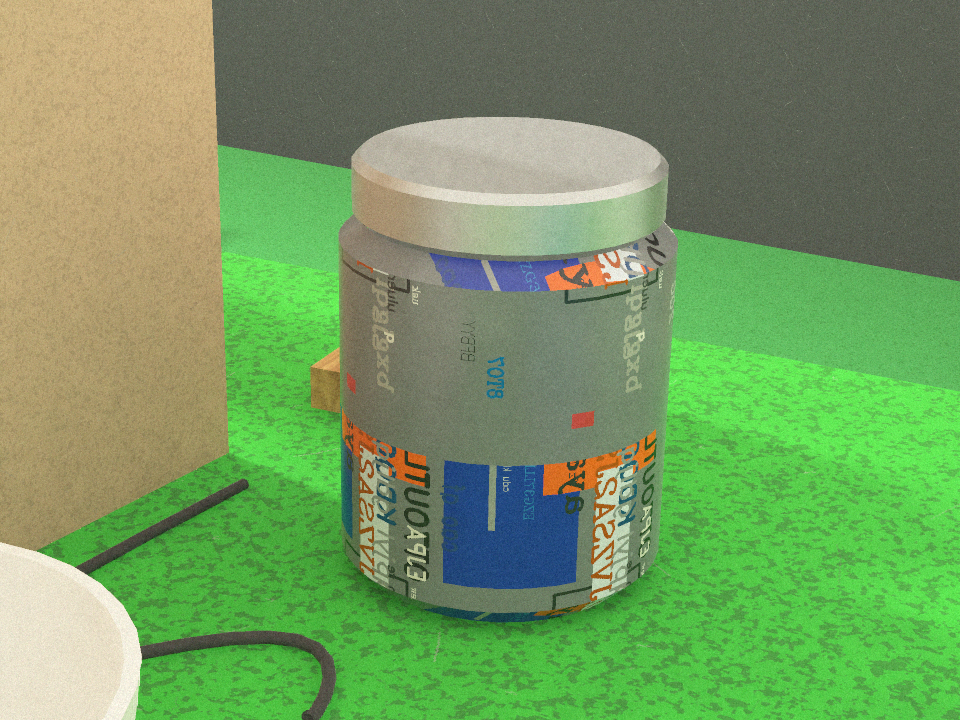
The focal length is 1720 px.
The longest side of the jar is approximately 122 mm.
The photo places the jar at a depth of 374 mm.
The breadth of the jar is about 77 mm.
